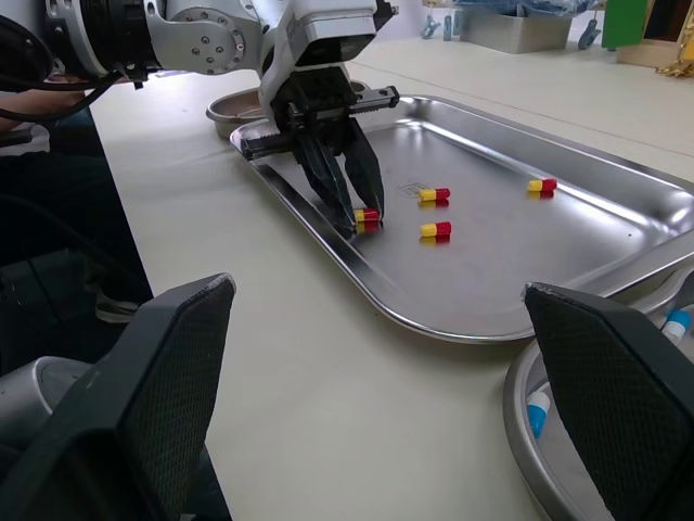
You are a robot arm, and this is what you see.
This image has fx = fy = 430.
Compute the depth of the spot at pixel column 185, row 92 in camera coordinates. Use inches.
23 in
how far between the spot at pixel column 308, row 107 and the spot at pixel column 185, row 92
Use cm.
40 cm
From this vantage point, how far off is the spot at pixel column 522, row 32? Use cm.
67 cm
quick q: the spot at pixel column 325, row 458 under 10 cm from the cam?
no
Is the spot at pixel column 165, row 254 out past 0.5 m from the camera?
no
